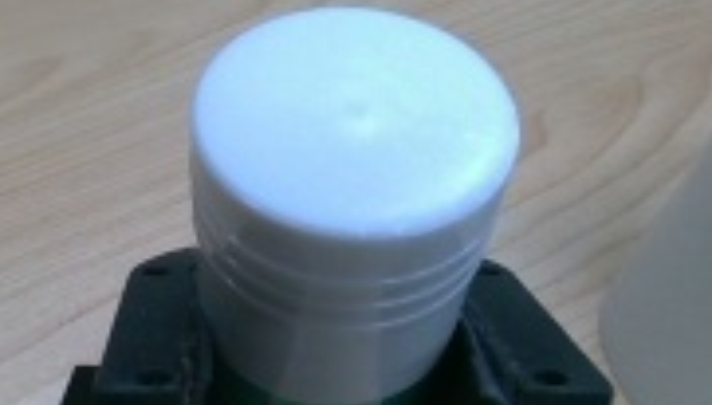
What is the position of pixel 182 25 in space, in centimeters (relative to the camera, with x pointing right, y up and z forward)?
(-6.2, 6.2, 30.2)

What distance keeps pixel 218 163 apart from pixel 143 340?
0.071ft

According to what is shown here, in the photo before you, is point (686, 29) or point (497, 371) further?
point (686, 29)

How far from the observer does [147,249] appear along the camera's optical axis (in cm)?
22.9

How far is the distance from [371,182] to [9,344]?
159 millimetres

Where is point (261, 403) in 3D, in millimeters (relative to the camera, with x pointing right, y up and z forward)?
(-10, -21, 86)

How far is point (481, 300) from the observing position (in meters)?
0.095

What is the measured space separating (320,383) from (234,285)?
14 millimetres

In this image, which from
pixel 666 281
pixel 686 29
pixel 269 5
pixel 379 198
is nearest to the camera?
pixel 379 198

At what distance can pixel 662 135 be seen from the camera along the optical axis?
31.2 cm

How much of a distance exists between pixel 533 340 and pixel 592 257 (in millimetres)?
184

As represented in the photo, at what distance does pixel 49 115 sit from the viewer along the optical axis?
0.257 meters

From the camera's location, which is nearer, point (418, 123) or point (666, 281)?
point (418, 123)

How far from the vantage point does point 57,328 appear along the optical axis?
205 millimetres

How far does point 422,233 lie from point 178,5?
261 mm

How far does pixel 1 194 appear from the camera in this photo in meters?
0.231

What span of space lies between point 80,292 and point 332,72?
157mm

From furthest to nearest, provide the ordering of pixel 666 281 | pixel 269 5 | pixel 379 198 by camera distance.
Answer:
pixel 269 5
pixel 666 281
pixel 379 198

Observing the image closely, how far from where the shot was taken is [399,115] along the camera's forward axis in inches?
2.99

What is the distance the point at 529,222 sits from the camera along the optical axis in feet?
0.881

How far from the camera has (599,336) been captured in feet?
0.796

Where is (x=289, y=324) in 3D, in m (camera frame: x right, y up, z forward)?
(-0.006, -0.011, 0.076)

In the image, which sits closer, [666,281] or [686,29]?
[666,281]
